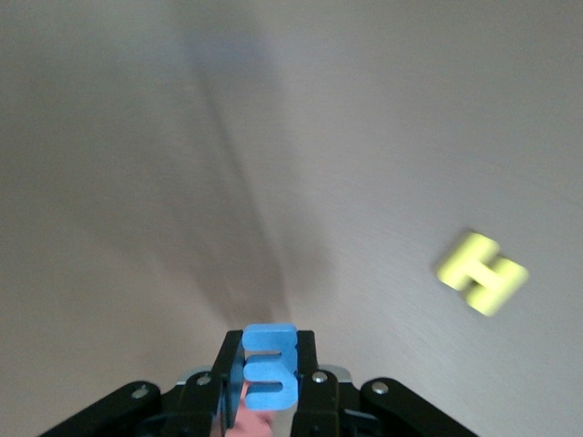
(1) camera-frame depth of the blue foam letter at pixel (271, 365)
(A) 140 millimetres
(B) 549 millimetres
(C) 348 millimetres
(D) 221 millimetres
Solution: A
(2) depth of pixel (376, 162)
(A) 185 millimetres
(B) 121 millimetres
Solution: A
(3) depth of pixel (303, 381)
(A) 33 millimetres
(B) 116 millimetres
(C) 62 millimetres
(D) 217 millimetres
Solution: B
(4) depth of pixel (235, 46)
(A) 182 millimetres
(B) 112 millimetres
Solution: A
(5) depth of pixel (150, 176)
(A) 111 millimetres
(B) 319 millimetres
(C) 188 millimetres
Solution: C
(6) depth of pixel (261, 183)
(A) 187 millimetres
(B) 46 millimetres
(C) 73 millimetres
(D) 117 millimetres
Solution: A
